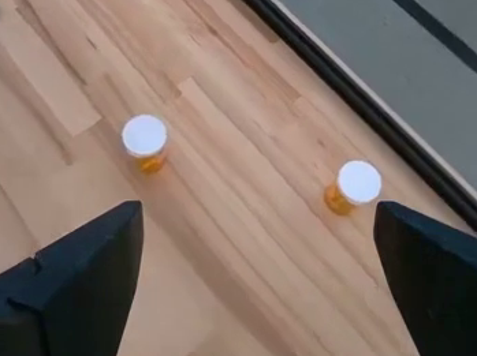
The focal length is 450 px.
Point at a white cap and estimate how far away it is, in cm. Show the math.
Position in the image: (357, 175)
Edges: (338, 182), (380, 182)
Apparent size = 380 - 338 = 42 px
True size ≈ 4.4 cm
Depth = focal length × true size / apparent size = 450 × 4.4 / 42 = 47.1 cm
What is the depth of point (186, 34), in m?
0.589
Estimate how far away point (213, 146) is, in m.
0.529
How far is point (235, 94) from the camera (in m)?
0.558
